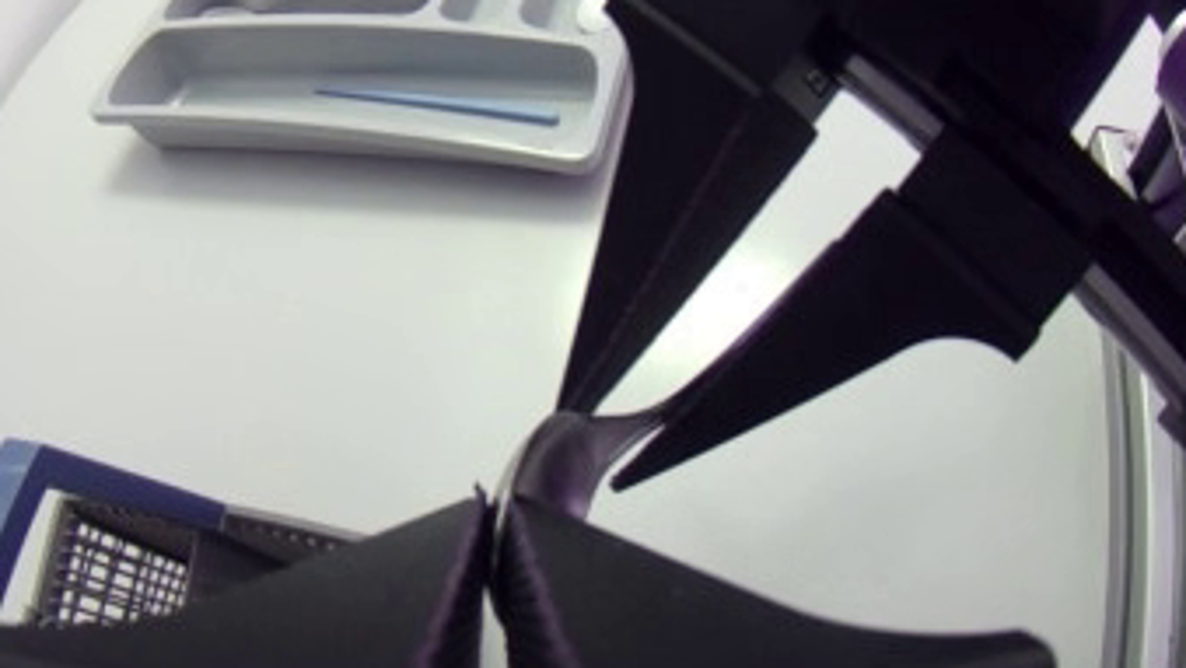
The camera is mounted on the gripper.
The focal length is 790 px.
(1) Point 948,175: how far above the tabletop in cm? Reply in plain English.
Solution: It's 25.5 cm up.
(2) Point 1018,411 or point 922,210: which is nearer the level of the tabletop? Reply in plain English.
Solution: Point 1018,411 is lower.
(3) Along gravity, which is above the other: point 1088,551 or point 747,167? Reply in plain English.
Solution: Point 747,167 is higher.
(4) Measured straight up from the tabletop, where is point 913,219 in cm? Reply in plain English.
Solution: Its height is 25.2 cm.
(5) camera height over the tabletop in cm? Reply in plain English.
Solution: It's 34.4 cm up.
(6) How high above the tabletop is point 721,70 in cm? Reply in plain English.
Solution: Its height is 25.9 cm.
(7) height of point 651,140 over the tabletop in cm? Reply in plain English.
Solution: Its height is 24.7 cm.
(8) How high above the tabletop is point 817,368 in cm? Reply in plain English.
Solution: Its height is 23.2 cm.
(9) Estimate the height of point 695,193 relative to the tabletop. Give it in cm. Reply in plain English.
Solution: It's 24.3 cm up.
